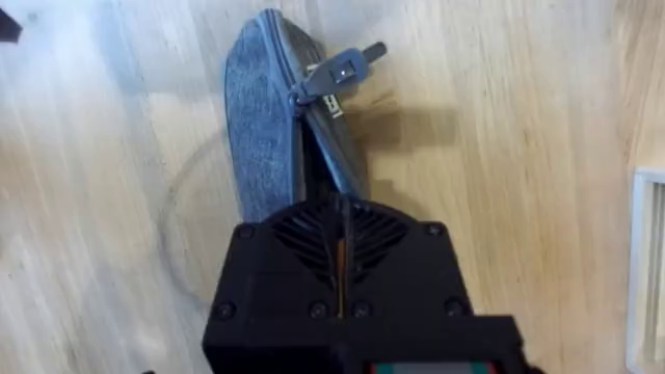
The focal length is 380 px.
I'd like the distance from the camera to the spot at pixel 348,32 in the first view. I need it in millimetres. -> 288 mm
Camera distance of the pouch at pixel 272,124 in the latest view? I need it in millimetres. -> 217 mm
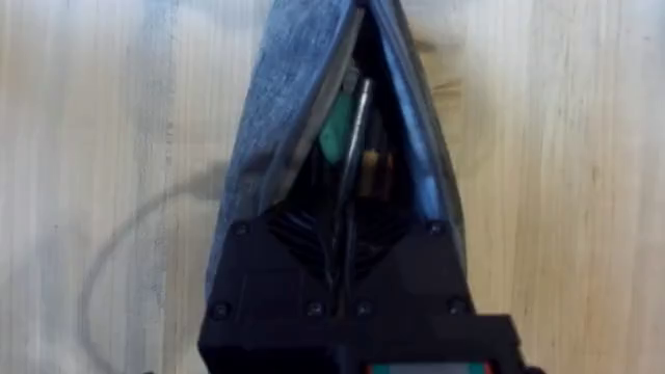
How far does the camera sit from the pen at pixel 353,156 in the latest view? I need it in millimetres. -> 199 mm
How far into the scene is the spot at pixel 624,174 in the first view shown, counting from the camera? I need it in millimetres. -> 320 mm
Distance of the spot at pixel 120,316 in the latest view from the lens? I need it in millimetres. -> 234 mm
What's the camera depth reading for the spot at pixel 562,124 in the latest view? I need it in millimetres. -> 263 mm
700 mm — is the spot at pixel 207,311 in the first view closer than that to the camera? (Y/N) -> Y
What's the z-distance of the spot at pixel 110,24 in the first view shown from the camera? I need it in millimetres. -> 275 mm
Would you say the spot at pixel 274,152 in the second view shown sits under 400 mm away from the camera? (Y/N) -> Y
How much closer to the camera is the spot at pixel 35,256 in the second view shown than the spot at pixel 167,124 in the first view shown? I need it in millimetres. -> 60 mm
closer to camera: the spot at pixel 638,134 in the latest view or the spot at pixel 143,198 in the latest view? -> The spot at pixel 143,198 in the latest view
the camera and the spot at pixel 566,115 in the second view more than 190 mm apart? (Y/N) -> Y
